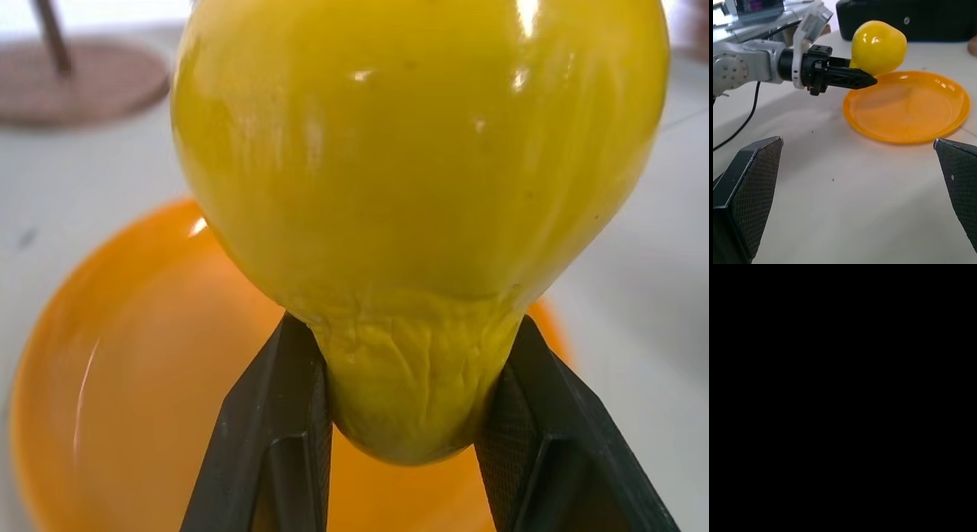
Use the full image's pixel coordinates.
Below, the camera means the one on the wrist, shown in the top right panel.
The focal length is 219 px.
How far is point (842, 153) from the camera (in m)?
0.321
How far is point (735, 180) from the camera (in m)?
0.064
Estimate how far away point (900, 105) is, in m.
0.368
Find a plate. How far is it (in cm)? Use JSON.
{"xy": [913, 111], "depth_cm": 34.8}
